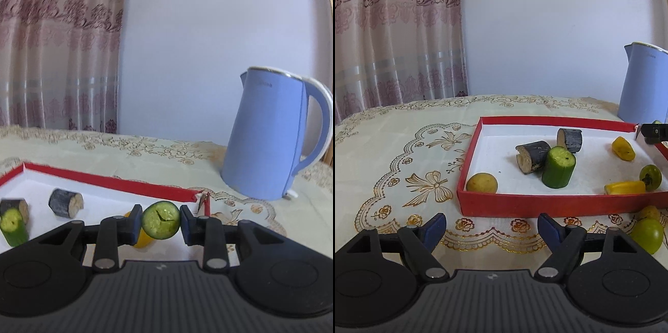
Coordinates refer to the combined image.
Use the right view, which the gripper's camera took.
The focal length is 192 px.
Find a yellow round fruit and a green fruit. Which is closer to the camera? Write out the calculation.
Yellow round fruit: at (482, 183), depth ~ 18.8 cm
Green fruit: at (648, 238), depth ~ 12.1 cm
Depths: 12.1 < 18.8
Closer to the camera: green fruit
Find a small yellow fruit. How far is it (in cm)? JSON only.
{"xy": [648, 212], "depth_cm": 14.7}
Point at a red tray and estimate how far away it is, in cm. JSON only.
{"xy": [558, 203], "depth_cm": 16.6}
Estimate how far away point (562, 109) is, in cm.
45.8
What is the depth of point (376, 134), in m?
0.376
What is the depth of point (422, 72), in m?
0.963
